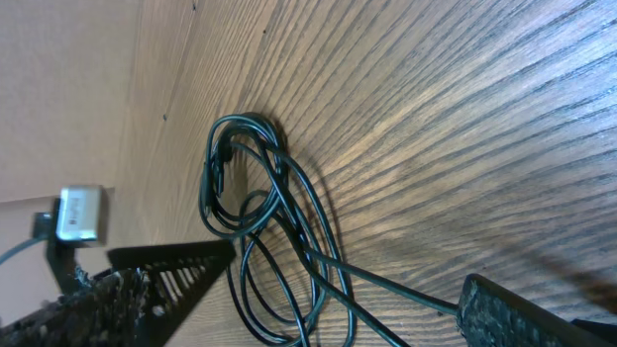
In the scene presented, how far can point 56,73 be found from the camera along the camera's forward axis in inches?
20.24

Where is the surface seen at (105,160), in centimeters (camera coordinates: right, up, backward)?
(-51.4, 3.3, -80.4)

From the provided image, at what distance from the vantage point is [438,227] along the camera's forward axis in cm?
14.9

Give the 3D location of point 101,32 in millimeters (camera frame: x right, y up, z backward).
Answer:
(-311, 213, -475)

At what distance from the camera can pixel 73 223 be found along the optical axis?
22.4 cm

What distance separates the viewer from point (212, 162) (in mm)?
288

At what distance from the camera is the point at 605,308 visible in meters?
0.107

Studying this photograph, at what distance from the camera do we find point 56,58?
489mm

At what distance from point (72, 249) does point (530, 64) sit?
292mm

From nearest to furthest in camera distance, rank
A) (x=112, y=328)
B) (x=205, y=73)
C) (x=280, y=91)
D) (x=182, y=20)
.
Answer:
(x=112, y=328), (x=280, y=91), (x=205, y=73), (x=182, y=20)

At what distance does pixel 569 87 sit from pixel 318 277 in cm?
16.5

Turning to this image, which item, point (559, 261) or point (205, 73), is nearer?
point (559, 261)

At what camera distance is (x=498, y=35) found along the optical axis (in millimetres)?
117

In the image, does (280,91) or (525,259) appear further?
(280,91)

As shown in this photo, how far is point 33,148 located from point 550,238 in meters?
0.864

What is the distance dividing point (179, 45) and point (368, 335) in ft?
1.138

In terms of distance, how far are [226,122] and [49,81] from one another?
0.431m

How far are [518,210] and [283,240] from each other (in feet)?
0.556

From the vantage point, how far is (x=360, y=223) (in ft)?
0.612

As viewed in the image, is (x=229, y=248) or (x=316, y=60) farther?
(x=229, y=248)

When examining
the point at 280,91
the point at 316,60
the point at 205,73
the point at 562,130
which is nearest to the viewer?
the point at 562,130

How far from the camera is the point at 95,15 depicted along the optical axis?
0.447m

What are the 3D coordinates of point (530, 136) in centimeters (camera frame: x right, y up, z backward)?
(8.0, 1.3, -11.5)
